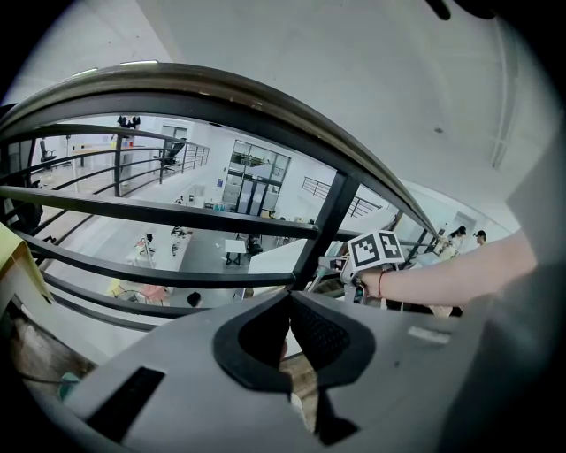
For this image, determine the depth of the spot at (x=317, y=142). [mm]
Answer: Approximately 210 mm
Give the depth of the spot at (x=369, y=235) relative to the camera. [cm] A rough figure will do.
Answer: Approximately 23 cm
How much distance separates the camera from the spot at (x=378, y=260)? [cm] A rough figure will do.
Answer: Approximately 20 cm
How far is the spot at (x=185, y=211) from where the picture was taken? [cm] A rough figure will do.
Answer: Approximately 20 cm
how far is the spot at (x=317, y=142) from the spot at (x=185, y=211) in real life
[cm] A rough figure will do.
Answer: Approximately 26 cm
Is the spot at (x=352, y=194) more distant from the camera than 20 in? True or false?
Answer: False
